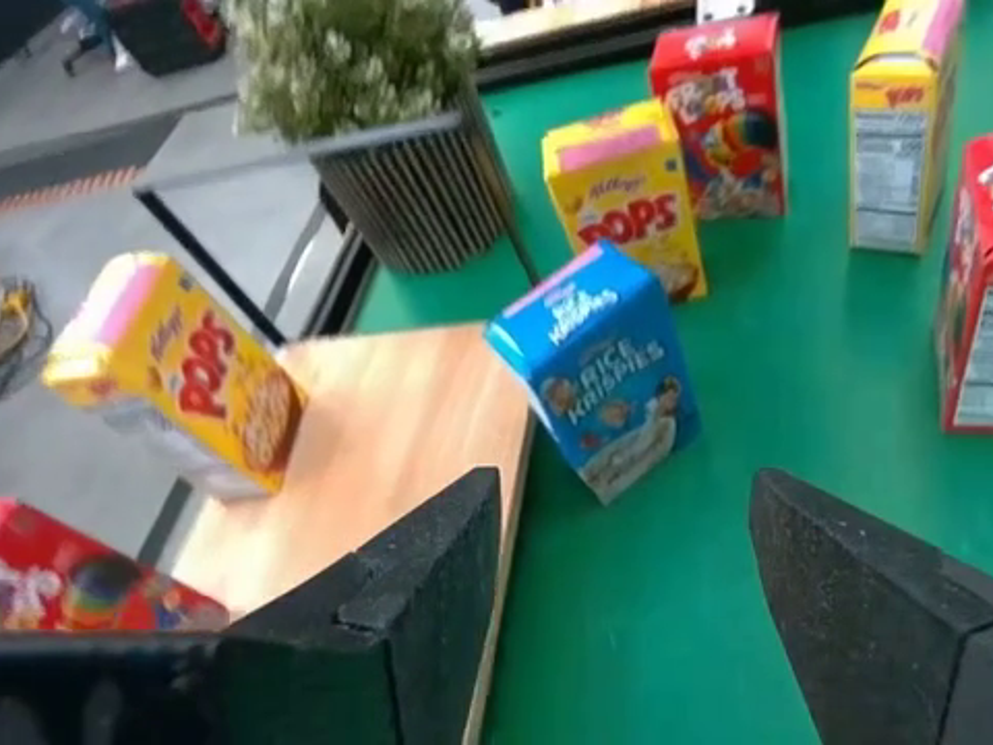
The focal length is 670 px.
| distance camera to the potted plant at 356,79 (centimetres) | 40.8 |
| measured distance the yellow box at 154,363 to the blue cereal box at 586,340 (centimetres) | 20.4 |
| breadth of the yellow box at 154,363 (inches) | 2.9 |
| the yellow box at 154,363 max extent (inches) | 5.0 |
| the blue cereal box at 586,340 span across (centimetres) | 7.6 |
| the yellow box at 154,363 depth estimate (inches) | 12.3 |
